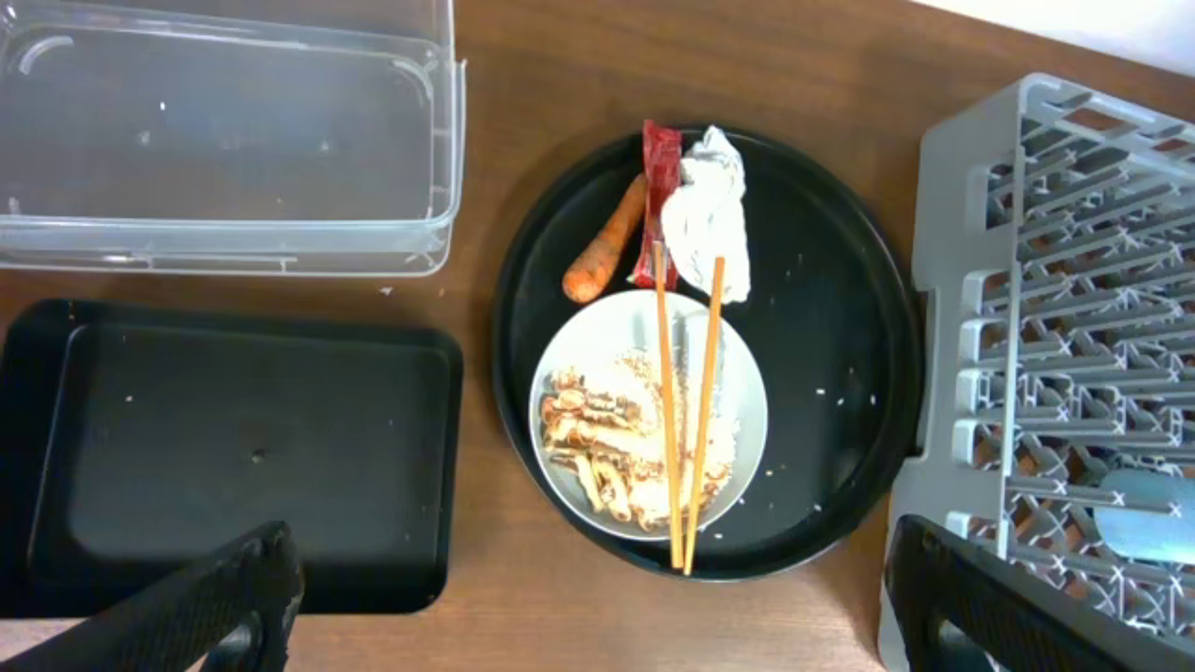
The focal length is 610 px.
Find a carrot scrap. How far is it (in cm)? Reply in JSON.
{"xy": [607, 243], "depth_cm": 46.4}
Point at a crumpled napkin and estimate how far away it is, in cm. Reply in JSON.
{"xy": [706, 215], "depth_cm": 48.7}
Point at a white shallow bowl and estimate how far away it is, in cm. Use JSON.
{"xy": [744, 364], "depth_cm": 48.3}
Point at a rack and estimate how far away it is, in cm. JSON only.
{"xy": [1046, 318], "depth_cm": 55.8}
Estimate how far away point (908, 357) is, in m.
0.519
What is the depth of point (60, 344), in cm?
40.1
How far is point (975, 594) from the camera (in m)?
0.075
